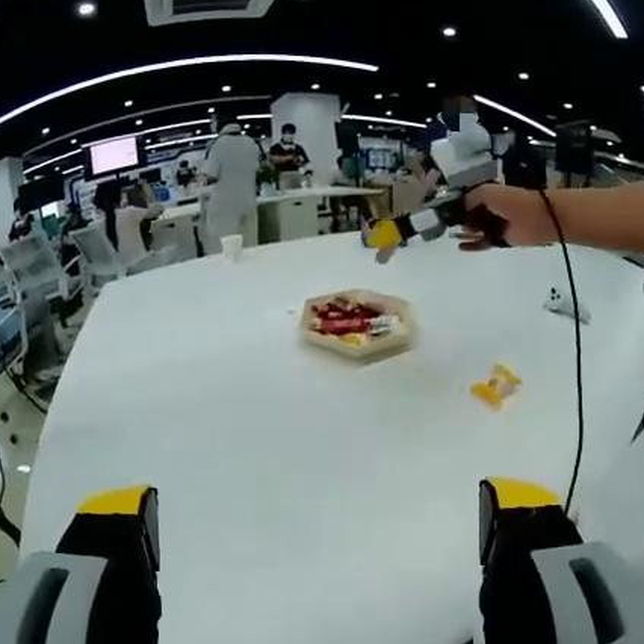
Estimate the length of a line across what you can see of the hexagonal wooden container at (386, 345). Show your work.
Actual size: about 20.6 cm
Edge pixels: (302, 311), (414, 337)
Size in the image = sqrt((414 - 302)^2 + (337 - 311)^2) = 115 px
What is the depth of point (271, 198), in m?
2.76
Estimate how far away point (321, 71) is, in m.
4.00
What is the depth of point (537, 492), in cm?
8.0
